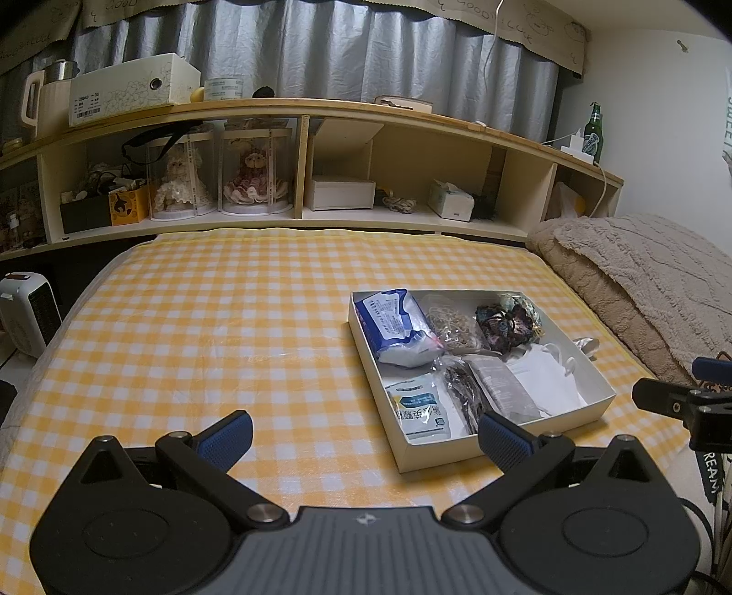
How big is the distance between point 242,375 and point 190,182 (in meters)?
0.600

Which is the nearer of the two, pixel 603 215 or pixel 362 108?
pixel 362 108

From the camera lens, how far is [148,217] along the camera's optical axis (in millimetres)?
729

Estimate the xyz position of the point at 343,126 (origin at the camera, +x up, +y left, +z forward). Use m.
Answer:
(0.512, 0.053, 0.727)

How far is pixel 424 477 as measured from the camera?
31.8 centimetres

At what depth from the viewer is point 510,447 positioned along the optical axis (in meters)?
0.108

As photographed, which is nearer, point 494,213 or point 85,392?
point 85,392

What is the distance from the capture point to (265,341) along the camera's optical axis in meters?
0.454

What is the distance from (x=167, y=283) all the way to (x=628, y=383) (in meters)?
0.835

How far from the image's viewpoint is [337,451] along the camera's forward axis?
333 millimetres

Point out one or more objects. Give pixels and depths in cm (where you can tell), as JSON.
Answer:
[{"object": "box", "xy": [435, 456], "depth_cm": 31.3}, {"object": "small white heater", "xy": [27, 311]}]

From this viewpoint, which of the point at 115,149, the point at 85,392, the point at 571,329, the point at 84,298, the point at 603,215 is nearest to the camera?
the point at 85,392

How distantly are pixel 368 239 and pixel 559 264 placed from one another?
50.6 centimetres

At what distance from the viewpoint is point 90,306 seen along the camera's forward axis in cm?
42.0

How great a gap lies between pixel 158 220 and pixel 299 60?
62.5cm

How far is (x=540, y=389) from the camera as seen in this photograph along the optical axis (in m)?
0.434

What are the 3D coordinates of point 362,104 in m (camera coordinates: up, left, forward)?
(0.503, 0.005, 0.626)

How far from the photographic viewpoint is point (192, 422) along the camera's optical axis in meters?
0.326
